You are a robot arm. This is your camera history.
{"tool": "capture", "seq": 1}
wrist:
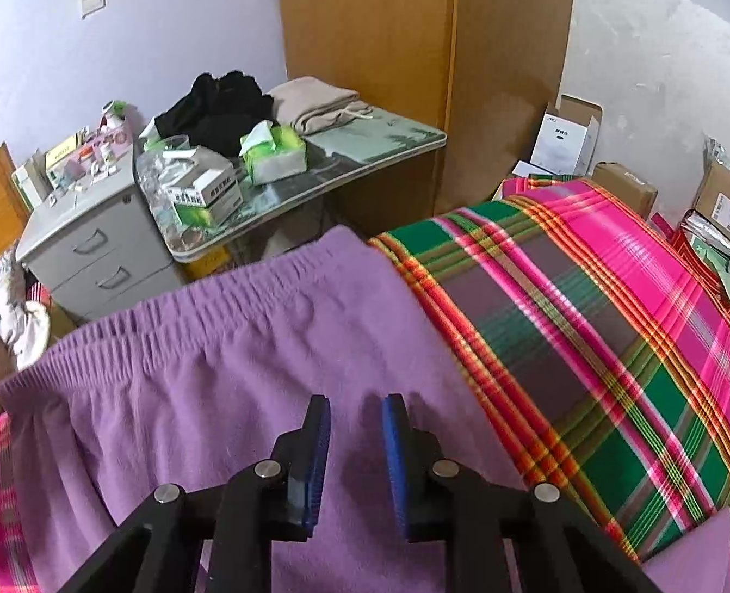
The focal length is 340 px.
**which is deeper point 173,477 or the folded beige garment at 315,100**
folded beige garment at 315,100

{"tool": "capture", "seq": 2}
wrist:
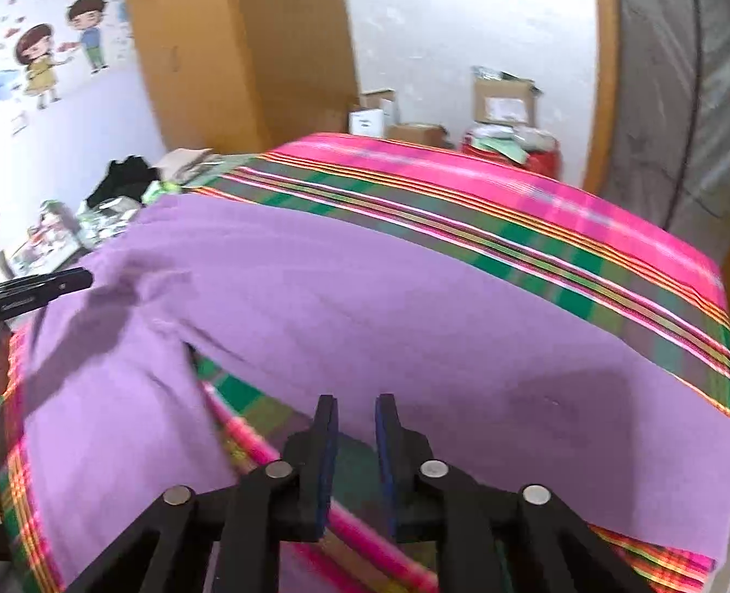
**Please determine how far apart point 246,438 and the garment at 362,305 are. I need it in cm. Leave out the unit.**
12.4

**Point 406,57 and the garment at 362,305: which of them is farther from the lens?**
point 406,57

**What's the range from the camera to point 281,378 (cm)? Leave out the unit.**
21.1

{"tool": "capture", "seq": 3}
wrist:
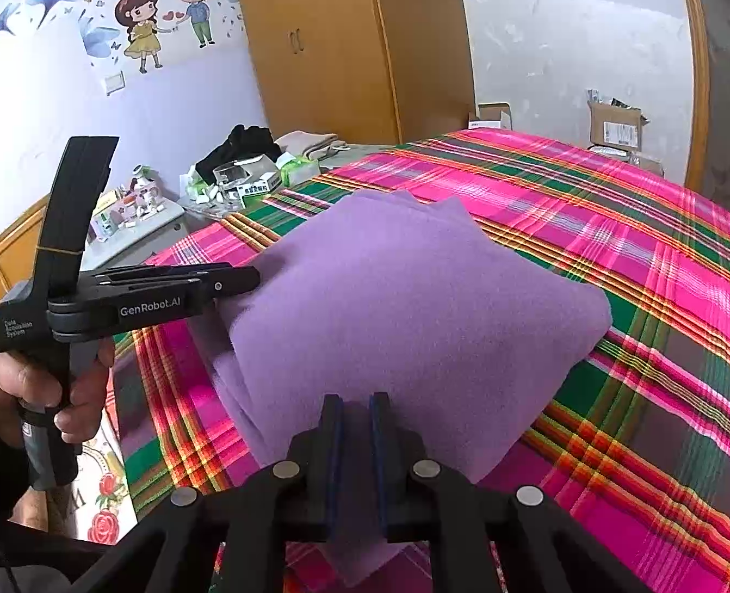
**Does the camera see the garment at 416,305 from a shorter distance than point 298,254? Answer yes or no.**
Yes.

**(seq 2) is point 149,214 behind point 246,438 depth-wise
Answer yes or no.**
Yes.

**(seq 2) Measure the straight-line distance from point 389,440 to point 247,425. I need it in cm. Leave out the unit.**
13.7

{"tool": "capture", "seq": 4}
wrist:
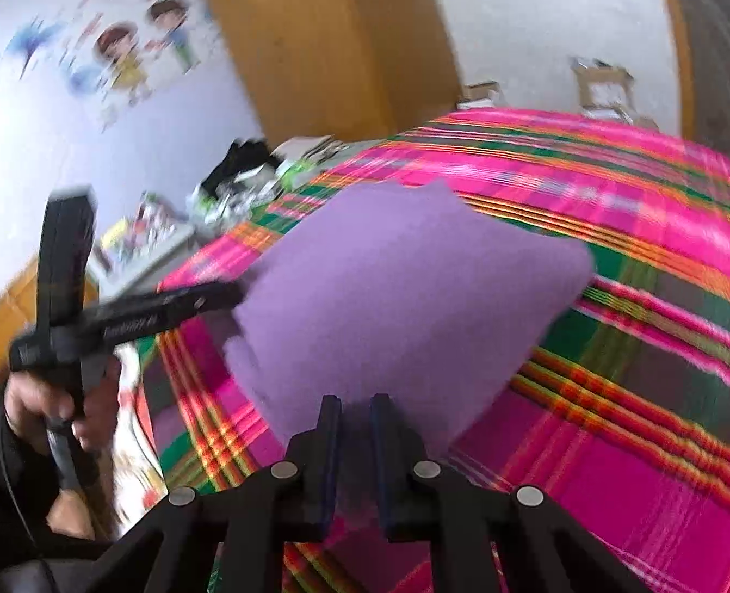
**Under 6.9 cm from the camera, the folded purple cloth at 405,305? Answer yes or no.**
No.

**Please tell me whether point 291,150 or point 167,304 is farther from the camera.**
point 291,150

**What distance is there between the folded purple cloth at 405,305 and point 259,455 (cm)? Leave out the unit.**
11.1

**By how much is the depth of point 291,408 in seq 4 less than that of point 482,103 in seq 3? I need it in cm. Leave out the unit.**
111.5

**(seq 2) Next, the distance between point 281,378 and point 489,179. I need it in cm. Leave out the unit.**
35.7

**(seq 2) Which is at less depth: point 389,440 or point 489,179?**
point 389,440

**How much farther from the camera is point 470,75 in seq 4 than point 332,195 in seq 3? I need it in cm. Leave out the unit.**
79.9

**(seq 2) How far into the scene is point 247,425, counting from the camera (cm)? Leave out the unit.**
19.1

